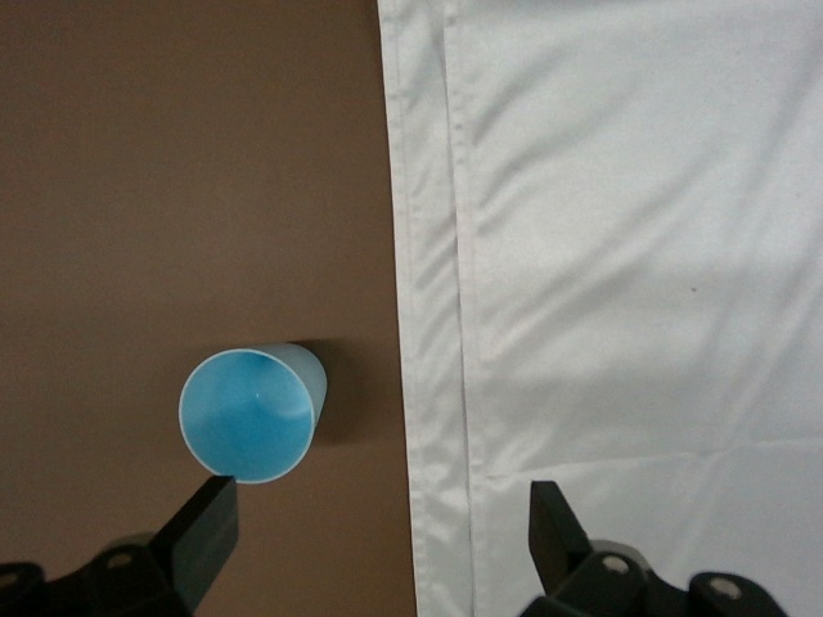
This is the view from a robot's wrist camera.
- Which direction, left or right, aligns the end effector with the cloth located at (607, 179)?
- right
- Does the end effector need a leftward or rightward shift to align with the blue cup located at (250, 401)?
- left
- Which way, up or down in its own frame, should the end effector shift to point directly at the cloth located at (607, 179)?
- up
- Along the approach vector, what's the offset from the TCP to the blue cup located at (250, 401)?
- ~18.5 cm
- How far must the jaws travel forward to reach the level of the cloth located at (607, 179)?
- ~18.1 cm
